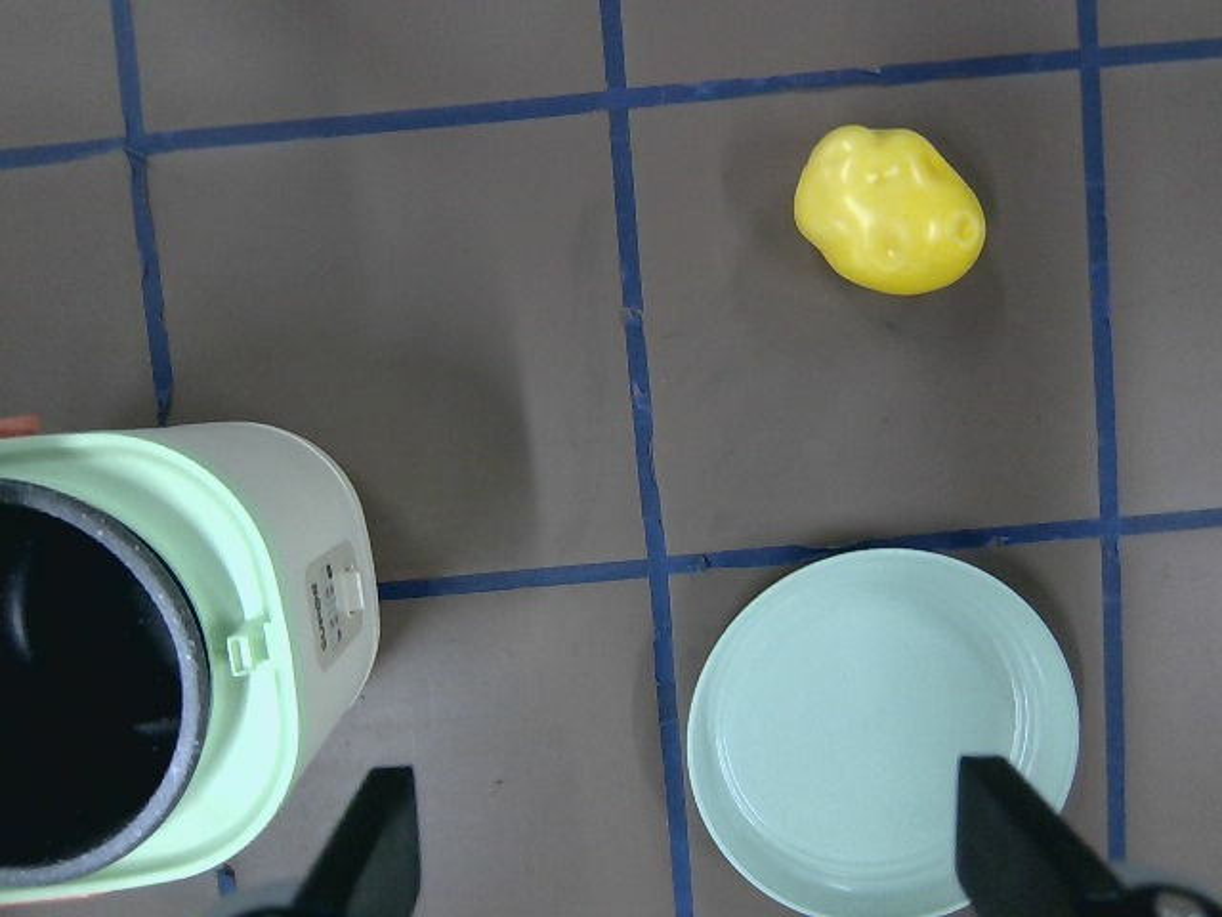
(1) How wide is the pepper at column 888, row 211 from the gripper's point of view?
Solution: The physical width of the pepper at column 888, row 211 comes out to 9.0 cm.
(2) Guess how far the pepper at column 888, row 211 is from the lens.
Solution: The pepper at column 888, row 211 has a depth from the camera of 40.5 cm.
